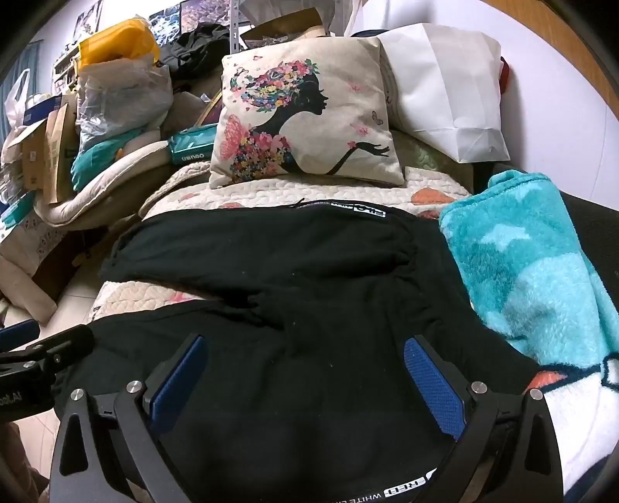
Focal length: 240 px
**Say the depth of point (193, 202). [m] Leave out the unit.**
0.389

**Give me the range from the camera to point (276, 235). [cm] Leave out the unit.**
29.9

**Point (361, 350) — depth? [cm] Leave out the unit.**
18.4

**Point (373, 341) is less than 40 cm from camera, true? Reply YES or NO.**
YES.

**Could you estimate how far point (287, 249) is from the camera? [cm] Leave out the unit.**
28.3

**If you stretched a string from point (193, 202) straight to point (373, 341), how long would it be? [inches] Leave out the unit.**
14.9

